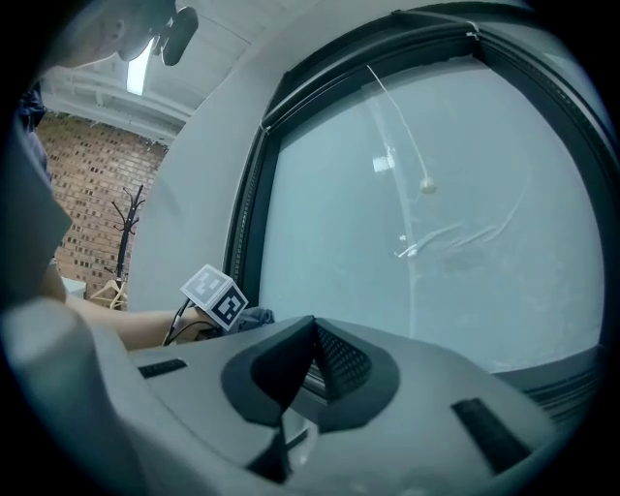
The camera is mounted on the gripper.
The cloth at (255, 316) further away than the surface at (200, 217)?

no

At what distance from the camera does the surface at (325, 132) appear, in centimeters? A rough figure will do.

about 38 cm

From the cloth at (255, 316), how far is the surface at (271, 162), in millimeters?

about 517 mm

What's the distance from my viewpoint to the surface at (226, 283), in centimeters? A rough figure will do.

about 20 cm

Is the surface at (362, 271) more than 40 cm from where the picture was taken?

no

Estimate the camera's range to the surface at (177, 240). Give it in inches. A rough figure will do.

about 13 in

